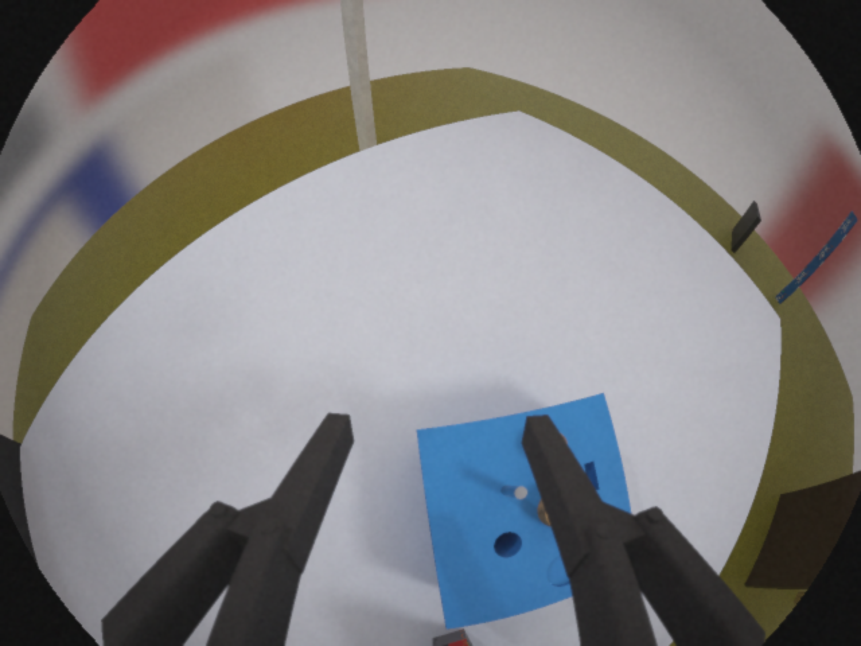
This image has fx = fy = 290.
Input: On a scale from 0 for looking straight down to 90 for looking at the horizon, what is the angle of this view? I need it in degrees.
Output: 30°
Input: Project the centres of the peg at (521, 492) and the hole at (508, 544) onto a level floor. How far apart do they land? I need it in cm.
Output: 3 centimeters
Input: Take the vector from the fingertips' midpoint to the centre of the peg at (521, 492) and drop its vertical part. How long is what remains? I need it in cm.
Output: 4 centimeters
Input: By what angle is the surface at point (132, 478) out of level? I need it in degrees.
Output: 0°
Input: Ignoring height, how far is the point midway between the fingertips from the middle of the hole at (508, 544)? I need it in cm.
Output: 7 centimeters
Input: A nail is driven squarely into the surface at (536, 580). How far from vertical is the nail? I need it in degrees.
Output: 0°
